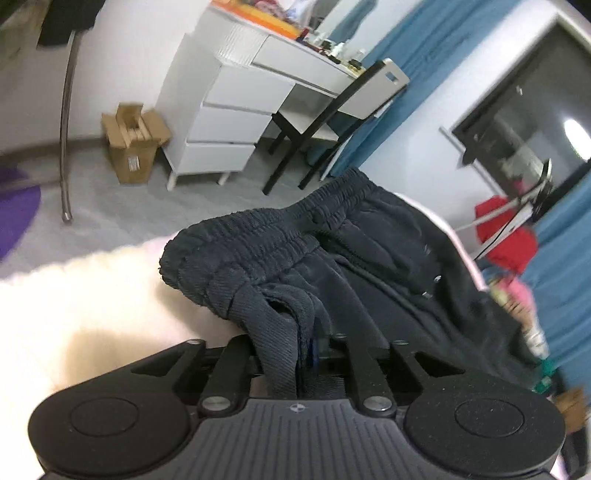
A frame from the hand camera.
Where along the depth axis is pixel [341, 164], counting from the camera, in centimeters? 208.7 centimeters
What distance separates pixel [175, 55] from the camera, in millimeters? 991 millimeters
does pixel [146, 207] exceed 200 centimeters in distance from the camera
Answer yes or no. no
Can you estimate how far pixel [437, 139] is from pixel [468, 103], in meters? 0.384 meters
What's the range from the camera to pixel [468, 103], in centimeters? 147.0 centimeters
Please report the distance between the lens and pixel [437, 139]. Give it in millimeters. 1681 millimeters
